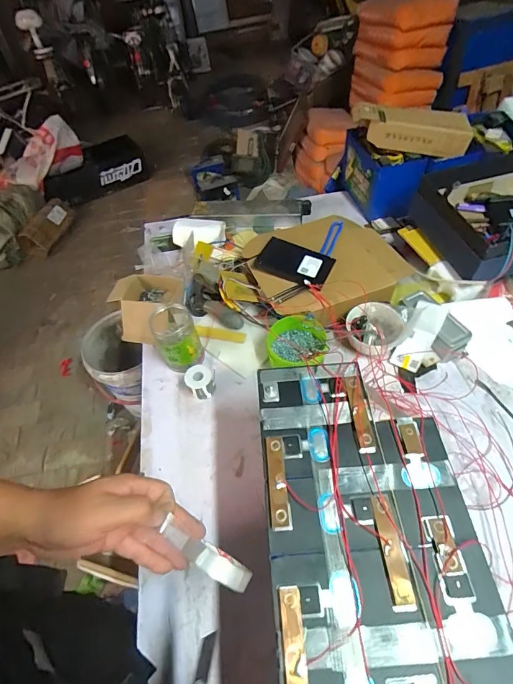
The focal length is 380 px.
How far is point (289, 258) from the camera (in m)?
0.836
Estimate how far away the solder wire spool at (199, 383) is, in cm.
77.3
